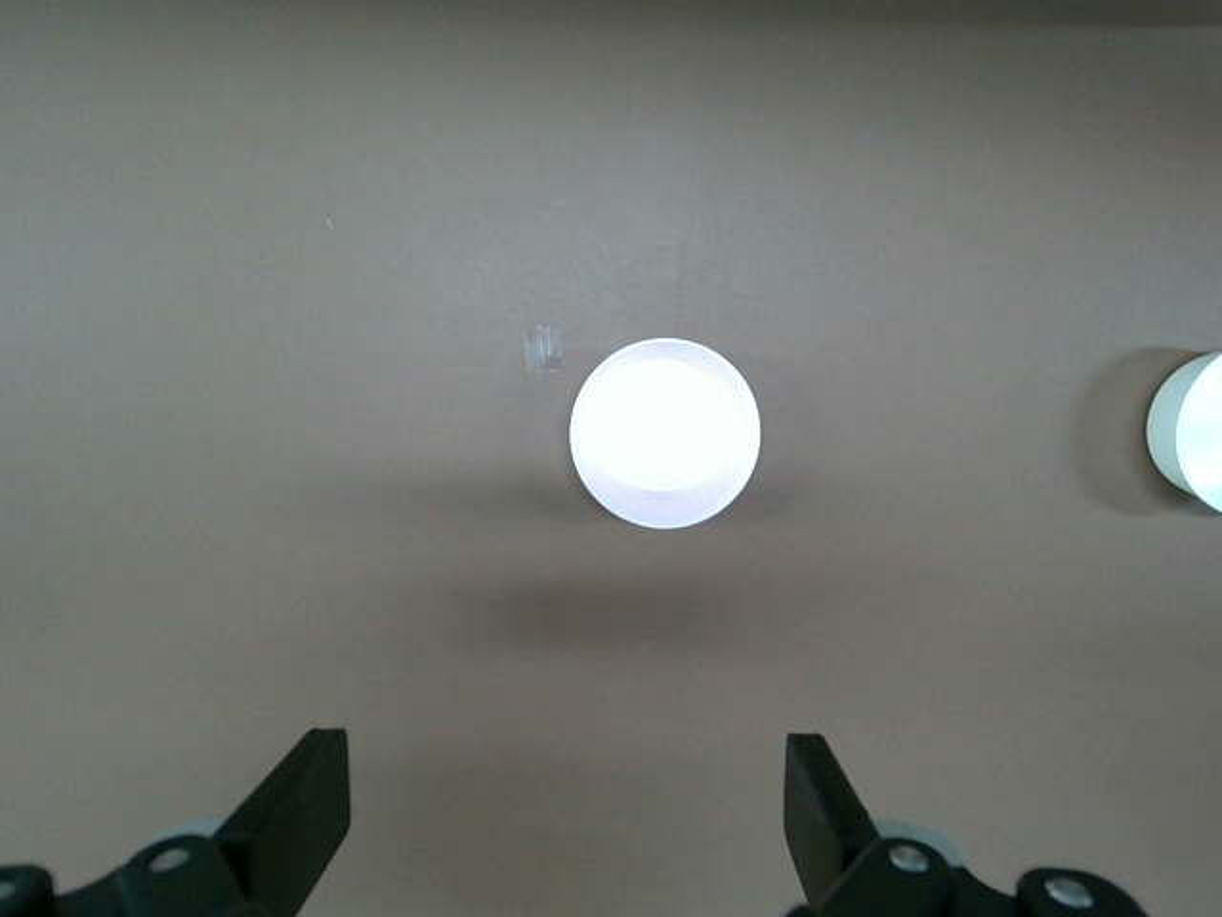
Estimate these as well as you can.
- Ignore everything else; how wide is the white bowl at [663, 428]? In mm, please.
- 121 millimetres.
- What depth would a depth sensor at the camera report for the white bowl at [663, 428]? In mm, please.
- 505 millimetres.
